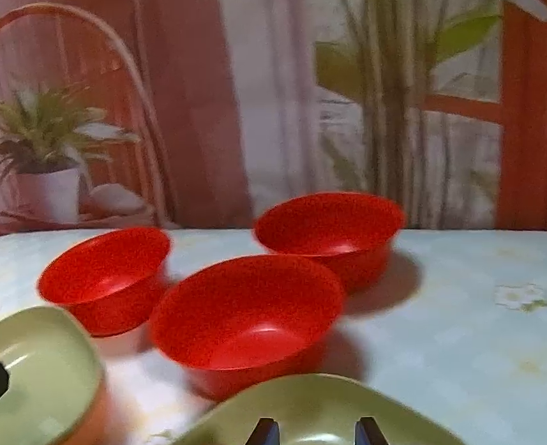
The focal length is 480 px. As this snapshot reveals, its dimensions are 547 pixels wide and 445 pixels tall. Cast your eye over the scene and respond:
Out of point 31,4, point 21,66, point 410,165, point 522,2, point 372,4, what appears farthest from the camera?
point 21,66

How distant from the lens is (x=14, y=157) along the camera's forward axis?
2.258 feet

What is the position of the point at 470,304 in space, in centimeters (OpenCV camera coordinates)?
(14.6, 5.8, 33.1)

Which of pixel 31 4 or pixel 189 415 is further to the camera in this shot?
pixel 31 4

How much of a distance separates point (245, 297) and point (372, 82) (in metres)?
0.272

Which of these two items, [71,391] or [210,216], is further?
[210,216]

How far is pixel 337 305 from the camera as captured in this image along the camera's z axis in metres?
0.269

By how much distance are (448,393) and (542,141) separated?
30.8 cm

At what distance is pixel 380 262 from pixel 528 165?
0.739 ft

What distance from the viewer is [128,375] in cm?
31.5

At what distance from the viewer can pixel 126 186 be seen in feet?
2.112

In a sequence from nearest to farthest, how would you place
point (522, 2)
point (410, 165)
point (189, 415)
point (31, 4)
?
point (189, 415) → point (522, 2) → point (410, 165) → point (31, 4)

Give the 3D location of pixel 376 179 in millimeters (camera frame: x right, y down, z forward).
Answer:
(113, -49, 521)

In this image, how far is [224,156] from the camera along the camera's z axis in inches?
22.76

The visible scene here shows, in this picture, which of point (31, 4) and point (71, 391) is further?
point (31, 4)

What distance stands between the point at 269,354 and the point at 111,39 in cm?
44.8

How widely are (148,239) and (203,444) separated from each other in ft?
0.727

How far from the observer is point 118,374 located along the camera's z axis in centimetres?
31.7

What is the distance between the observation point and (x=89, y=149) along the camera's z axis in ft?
2.070

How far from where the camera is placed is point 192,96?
553 mm

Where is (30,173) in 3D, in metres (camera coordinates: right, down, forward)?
(-0.383, -0.093, 0.688)

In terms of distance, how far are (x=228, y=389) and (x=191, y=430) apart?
38mm

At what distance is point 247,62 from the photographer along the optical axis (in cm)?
51.2
